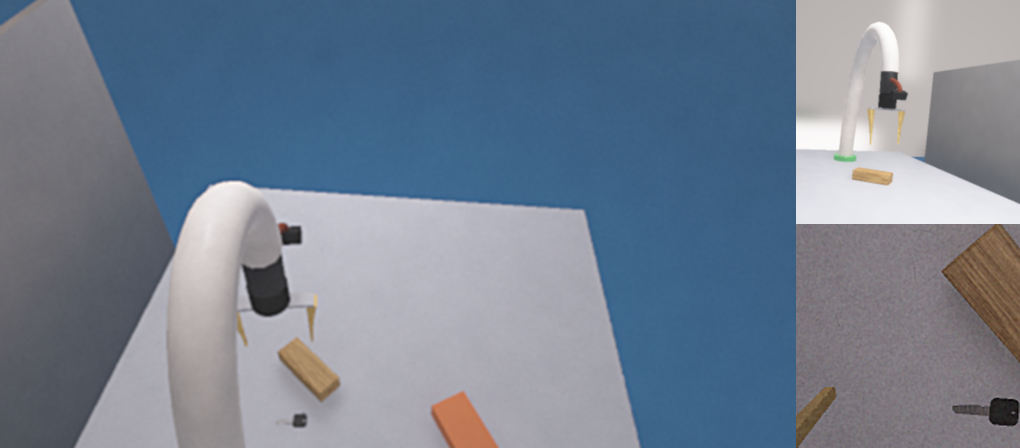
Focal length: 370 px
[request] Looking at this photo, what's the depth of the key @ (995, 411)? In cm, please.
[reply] 28.4
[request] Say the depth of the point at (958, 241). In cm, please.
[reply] 24.8
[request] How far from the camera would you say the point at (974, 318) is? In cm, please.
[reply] 26.4
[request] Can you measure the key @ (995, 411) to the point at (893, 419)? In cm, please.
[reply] 8.4
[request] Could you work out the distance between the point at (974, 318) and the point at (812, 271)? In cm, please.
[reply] 11.6
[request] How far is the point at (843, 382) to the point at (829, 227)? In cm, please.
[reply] 11.7
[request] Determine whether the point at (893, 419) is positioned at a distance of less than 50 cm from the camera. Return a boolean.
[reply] True
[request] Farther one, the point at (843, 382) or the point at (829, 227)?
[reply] point at (843, 382)
